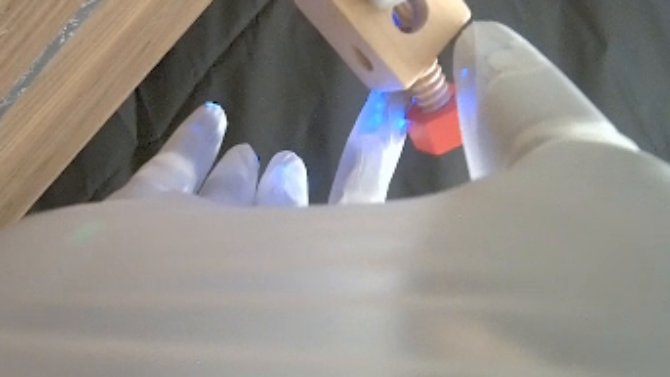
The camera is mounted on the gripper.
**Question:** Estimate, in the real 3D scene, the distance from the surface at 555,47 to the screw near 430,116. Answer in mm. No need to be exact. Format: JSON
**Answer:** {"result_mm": 627}

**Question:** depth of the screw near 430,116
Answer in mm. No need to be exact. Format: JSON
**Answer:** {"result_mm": 143}

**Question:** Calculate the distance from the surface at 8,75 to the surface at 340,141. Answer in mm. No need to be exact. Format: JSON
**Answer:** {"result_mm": 394}

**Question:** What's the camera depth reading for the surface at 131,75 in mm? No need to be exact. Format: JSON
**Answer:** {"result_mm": 481}

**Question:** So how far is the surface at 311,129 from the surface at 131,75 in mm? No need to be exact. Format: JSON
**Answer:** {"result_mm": 231}

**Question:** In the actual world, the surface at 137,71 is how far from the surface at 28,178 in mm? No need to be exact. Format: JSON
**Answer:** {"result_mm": 158}

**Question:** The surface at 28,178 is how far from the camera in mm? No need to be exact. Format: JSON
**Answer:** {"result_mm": 439}

